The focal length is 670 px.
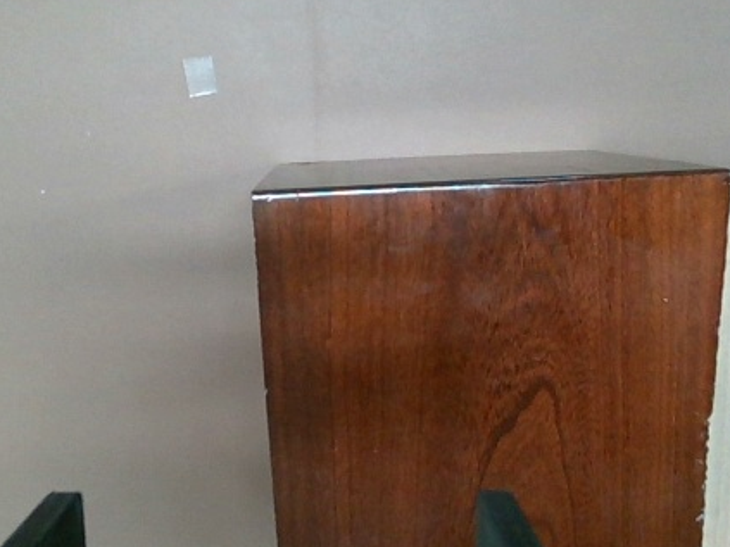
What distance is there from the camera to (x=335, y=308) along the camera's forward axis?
1.209ft

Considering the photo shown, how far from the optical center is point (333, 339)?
1.222 feet

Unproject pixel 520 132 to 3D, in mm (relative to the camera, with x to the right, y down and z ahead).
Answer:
(127, -117, 560)

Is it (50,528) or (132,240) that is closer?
(50,528)

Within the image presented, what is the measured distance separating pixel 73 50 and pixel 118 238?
0.157m

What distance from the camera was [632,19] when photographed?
0.546 meters

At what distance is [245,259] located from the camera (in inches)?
22.46

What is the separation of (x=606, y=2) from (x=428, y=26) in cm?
14.3

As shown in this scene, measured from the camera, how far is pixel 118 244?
1.839 ft

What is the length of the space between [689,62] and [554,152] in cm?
13.8

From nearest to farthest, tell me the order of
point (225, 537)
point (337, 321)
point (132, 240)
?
point (337, 321) < point (132, 240) < point (225, 537)

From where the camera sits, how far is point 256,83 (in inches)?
21.19

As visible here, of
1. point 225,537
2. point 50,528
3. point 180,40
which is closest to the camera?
point 50,528

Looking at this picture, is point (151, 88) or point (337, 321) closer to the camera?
point (337, 321)

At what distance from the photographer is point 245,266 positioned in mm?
572

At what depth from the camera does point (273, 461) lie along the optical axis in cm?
38.8

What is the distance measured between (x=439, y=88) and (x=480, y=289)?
0.782 ft

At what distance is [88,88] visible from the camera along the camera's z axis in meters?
0.530

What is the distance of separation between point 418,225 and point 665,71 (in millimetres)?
323

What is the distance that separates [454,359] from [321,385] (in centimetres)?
7.6

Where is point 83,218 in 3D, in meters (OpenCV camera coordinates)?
(-0.240, -0.047, 0.554)

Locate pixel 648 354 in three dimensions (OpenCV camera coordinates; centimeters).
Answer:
(15.8, 4.5, 38.6)

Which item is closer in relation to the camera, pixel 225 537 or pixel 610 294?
pixel 610 294
